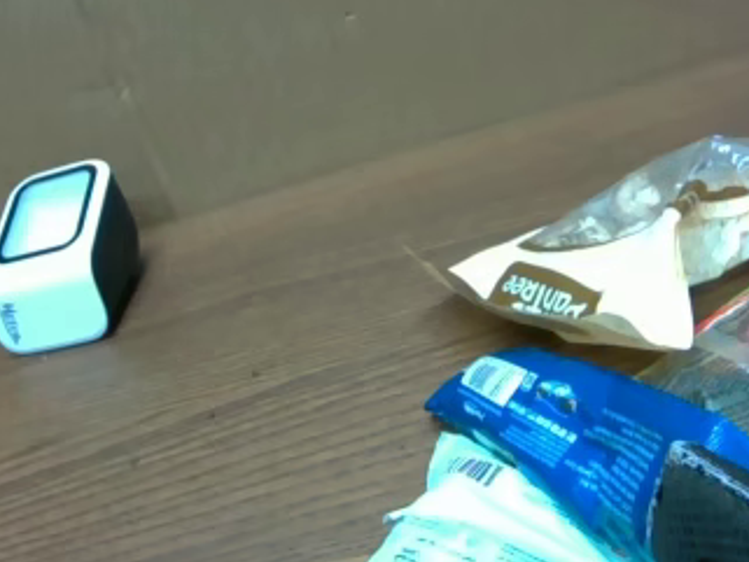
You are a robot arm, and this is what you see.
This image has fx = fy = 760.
i need the depth for the tan packet seen at 586,278
Answer in cm. Along the camera's viewing axis, the tan packet seen at 586,278 is 33.8 centimeters out.
If the gripper moves 20 centimeters in the direction it points, is it still short of the blue packet seen at 582,425, or not? True or false? false
How far do the fingertips need to slide left or right to match up with the tan packet seen at 586,278? Answer in cm. The arm's lateral step to align the jaws with the tan packet seen at 586,278 is 13.4 centimeters right.
